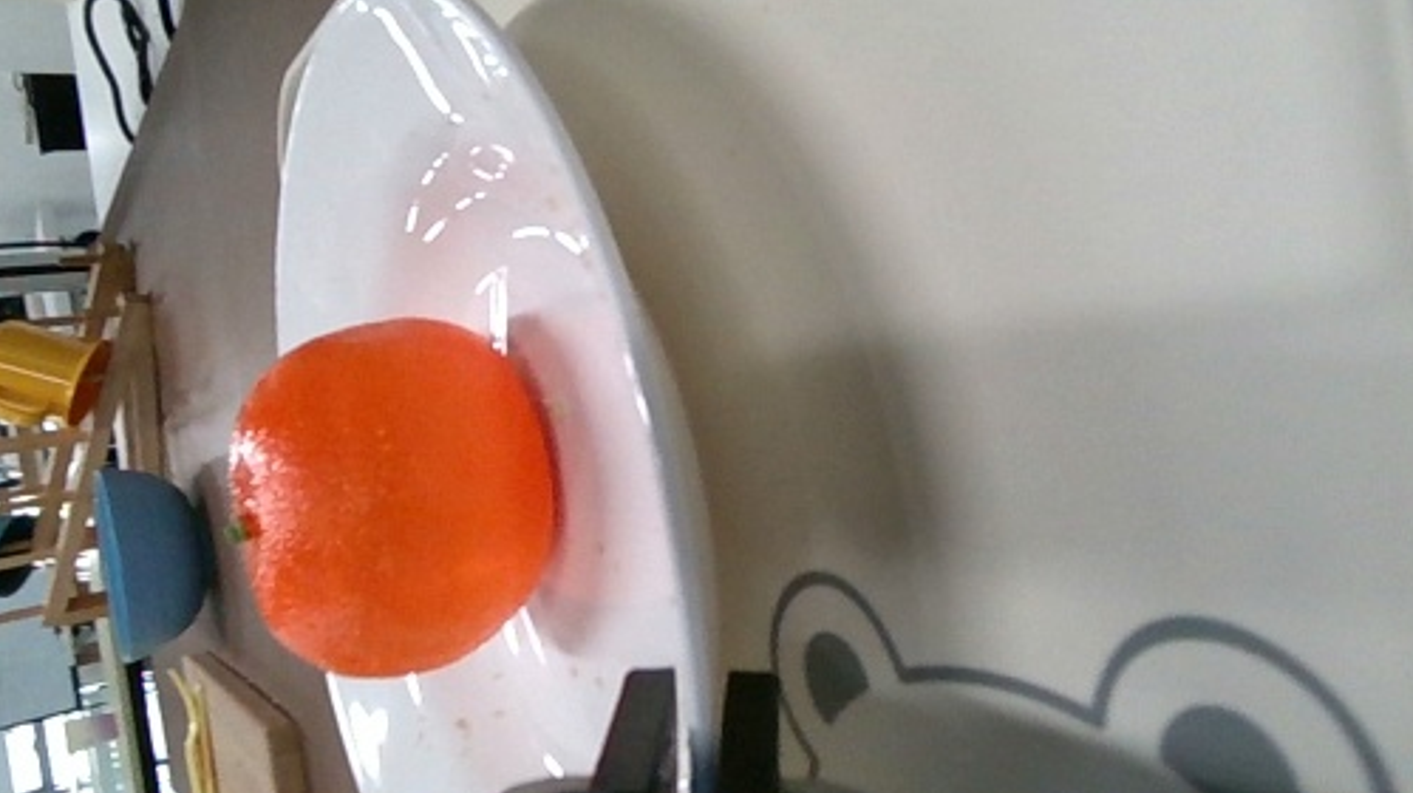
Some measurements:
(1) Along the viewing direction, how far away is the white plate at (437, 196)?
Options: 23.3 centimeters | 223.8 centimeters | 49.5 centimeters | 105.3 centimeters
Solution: 23.3 centimeters
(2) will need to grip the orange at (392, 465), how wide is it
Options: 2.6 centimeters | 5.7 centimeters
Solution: 5.7 centimeters
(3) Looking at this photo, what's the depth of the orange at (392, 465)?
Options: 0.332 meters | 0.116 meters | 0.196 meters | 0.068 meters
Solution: 0.196 meters
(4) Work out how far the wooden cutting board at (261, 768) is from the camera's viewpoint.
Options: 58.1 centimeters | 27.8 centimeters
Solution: 58.1 centimeters
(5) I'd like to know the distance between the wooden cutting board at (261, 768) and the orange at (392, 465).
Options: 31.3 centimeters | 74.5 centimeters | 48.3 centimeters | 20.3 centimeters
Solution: 48.3 centimeters
